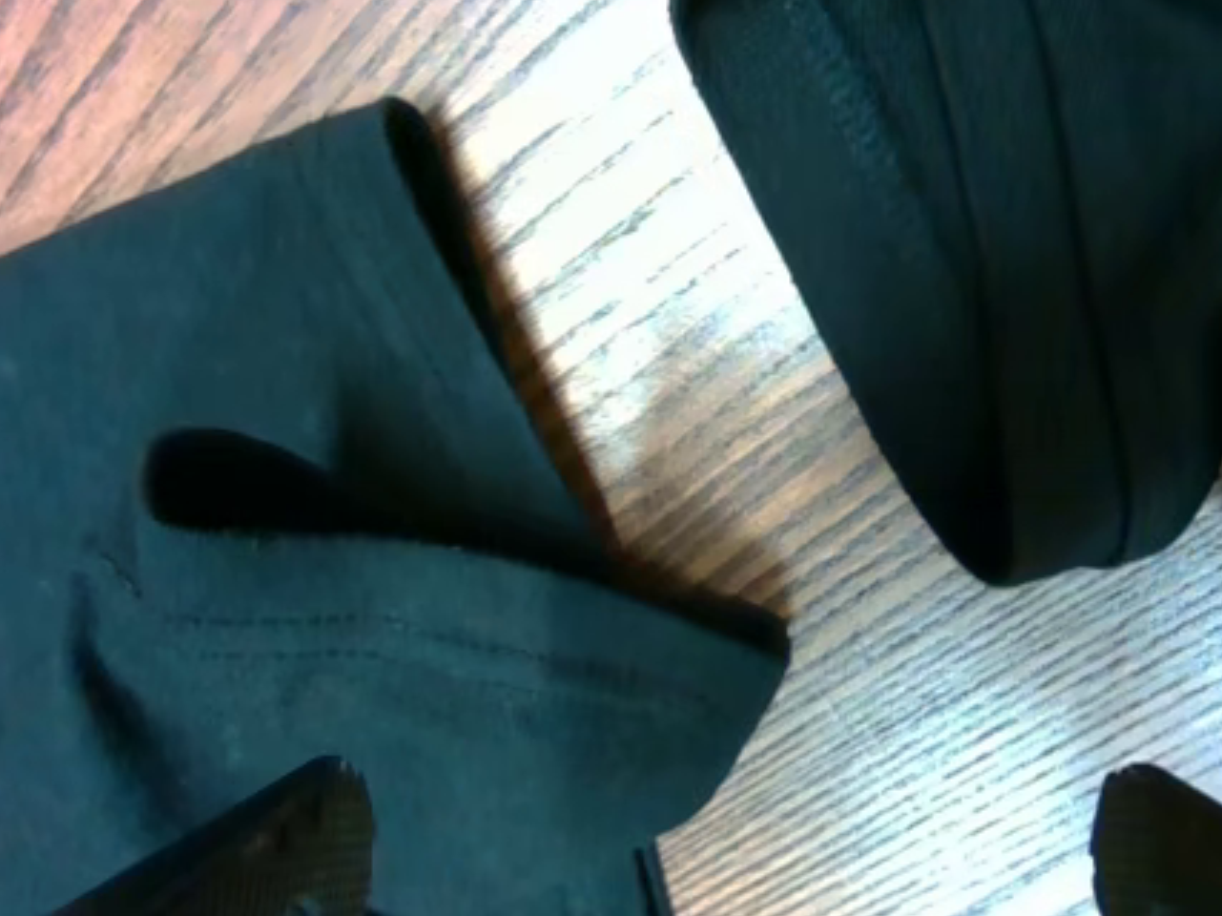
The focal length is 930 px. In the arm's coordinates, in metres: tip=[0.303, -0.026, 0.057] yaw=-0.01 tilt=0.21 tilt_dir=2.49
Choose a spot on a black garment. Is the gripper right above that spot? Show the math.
Black garment: at (1200, 207)
Spot straight below the gripper: (797, 561)
Error right in the picture ≈ 0.053 m
Error up in the picture ≈ 0.059 m
Picture right, in the arm's axes = (cos(yaw), sin(yaw)) = (cos(-0.01), sin(-0.01)) = (1.000, -0.010)
Picture up, in the arm's axes = (-sin(yaw), cos(yaw)) = (0.010, 1.000)
Move = error right × picture right + error up × picture up = 0.053 × (1.000, -0.010) + 0.059 × (0.010, 1.000) = (0.054, 0.058) m
Target = tip + move = (0.303, -0.026) + (0.054, 0.058) = (0.357, 0.032) m
Length of the move = √(0.054² + 0.058²) = 0.079 m
Lined up (within 0.02 m)? 0.079 ≥ 0.02, so no
